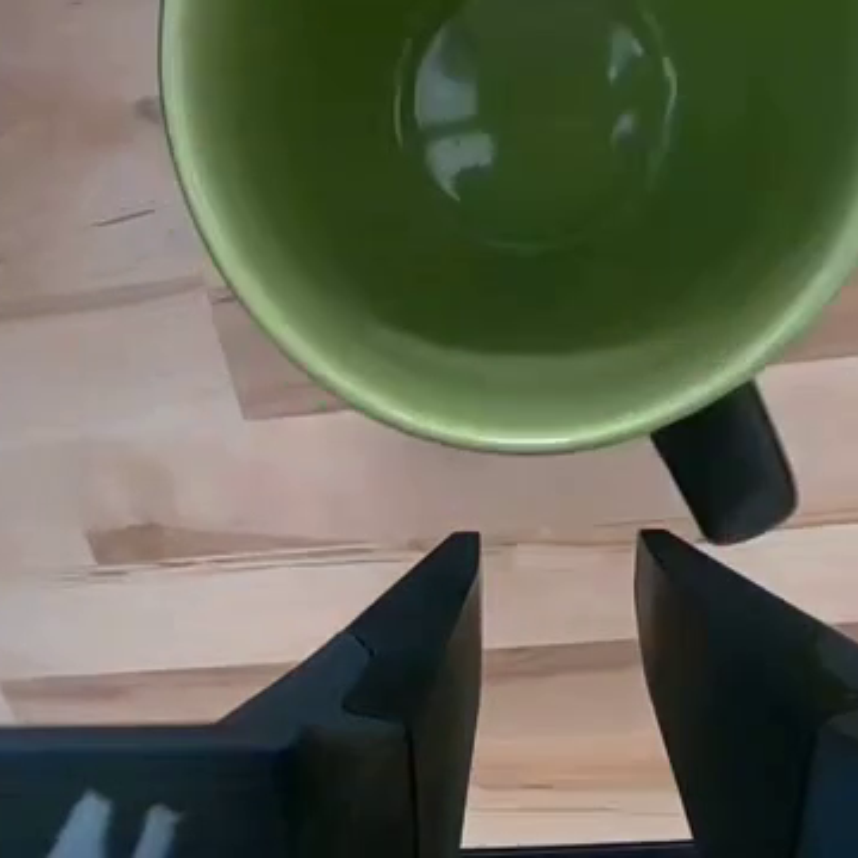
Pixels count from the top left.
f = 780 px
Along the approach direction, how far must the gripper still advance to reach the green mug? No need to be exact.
About 10 cm.
